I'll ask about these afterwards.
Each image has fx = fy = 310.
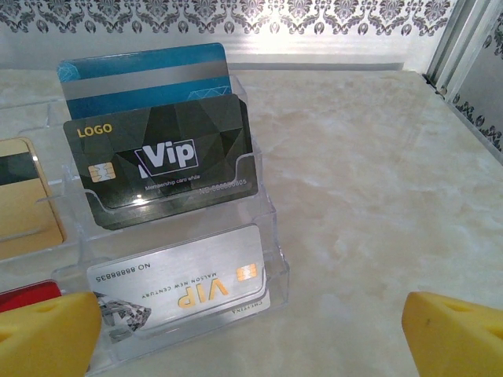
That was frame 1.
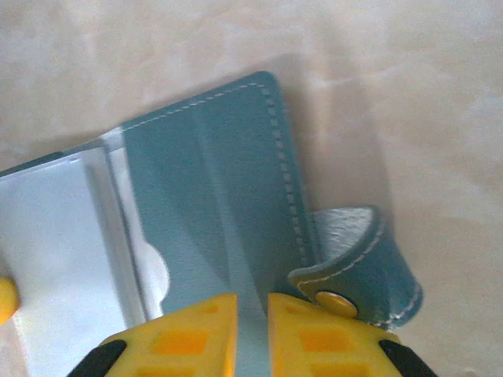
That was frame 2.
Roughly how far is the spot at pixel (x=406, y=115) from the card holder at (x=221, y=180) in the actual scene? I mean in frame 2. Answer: About 5.2 centimetres.
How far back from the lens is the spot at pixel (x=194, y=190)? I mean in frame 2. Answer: Depth: 9.5 centimetres.
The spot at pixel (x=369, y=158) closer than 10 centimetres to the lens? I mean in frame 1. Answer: no
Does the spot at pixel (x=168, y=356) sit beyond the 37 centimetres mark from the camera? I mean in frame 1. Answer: no
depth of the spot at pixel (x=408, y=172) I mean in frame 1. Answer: The spot at pixel (x=408, y=172) sits about 27.4 centimetres away.
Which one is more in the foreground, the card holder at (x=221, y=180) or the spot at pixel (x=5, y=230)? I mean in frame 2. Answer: That would be the card holder at (x=221, y=180).
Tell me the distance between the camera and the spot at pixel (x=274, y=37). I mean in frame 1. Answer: Roughly 41.1 centimetres.
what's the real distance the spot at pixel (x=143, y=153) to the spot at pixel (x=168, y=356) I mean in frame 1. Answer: Roughly 10.8 centimetres in a straight line.
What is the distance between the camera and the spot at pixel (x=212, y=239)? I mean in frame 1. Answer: About 16.0 centimetres.
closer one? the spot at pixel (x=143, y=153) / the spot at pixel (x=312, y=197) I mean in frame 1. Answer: The spot at pixel (x=143, y=153) is closer.
